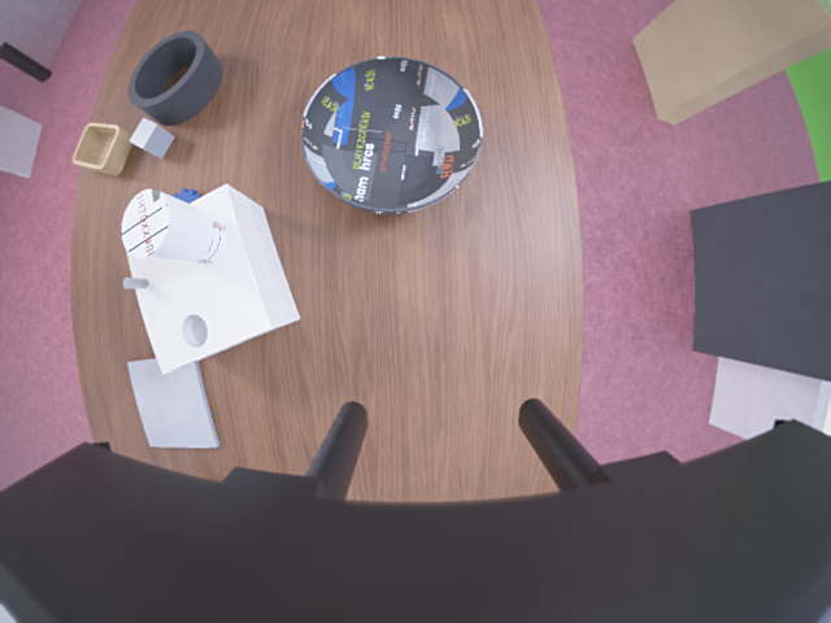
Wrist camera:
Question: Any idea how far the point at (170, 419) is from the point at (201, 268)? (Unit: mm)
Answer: 183

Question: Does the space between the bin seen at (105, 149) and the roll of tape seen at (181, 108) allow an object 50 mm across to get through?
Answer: no

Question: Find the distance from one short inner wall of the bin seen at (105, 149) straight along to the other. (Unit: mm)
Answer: 68

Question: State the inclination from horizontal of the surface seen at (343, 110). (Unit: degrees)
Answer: 44

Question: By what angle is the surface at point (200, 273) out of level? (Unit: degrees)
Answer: 0

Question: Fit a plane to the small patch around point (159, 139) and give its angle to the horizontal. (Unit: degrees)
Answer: 90

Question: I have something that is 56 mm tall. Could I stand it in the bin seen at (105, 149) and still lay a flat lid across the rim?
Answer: no

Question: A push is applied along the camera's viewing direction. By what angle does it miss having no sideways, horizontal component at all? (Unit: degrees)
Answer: 6

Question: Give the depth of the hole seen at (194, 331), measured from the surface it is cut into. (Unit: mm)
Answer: 14

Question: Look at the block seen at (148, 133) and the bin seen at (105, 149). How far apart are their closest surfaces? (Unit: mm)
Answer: 32

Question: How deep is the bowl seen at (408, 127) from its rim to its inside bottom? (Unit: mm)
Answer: 44

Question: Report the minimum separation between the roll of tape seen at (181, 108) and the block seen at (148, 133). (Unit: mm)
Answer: 6

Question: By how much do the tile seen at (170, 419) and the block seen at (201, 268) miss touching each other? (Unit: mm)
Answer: 12

